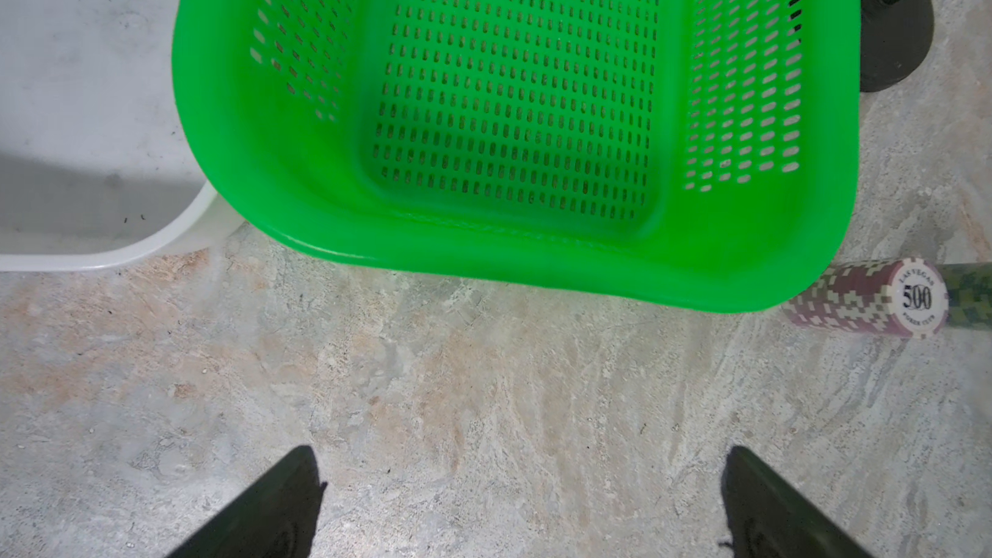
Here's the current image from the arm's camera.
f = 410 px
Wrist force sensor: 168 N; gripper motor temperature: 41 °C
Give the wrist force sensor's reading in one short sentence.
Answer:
The wrist force sensor reads 168 N.
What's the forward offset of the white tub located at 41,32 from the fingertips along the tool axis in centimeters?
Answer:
16.7 centimeters forward.
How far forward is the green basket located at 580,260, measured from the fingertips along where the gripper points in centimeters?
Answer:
Looks like 7.2 centimeters.
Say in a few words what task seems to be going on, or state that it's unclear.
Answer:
Unclear, possibly sorting items into containers
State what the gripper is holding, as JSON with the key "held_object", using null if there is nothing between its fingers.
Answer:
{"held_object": null}
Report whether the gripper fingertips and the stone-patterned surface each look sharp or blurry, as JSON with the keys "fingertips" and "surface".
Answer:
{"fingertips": "blurry", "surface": "sharp"}
